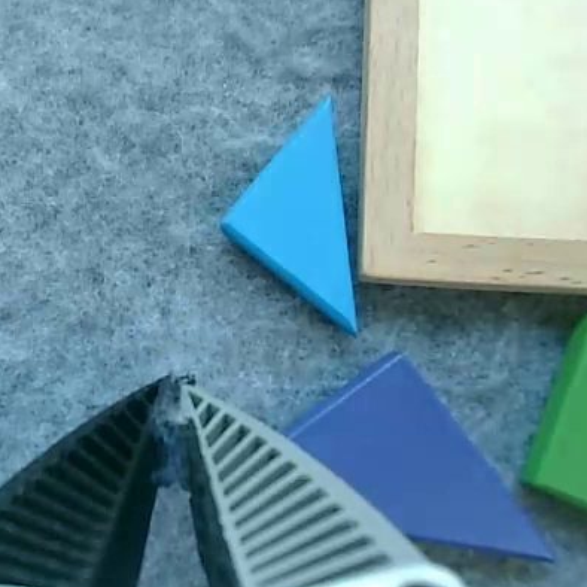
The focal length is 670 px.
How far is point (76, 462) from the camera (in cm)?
10.1
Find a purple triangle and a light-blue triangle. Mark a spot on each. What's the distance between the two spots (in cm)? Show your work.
Purple triangle: at (385, 434), depth ≈ 12.0 cm
Light-blue triangle: at (286, 221), depth ≈ 12.7 cm
Offset in the image plane ≈ 4.2 cm
Depth offset = 12.7 − 12.0 = 0.7 cm
Straight-line distance = √(offset in the image plane² + depth offset²) = √(4.2² + 0.7²) = 4.3 cm
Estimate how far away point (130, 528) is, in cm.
10.0
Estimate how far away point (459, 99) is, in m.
0.135
